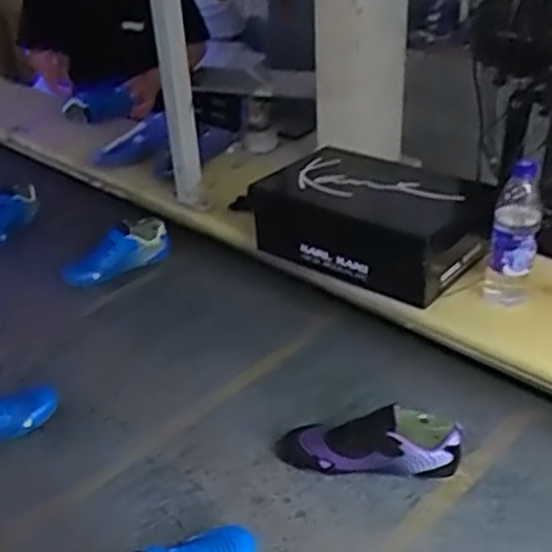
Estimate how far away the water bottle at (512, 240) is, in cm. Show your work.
Edge pixels: (527, 158), (504, 305)
Actual size ≈ 23.0 cm
Size in the image = √((527 − 504)² + (305 − 158)²) = 149 px
Focal length ≈ 740 px
Depth = focal length × actual size / size in the image = 740 × 23.0 / 149 = 114.2 cm
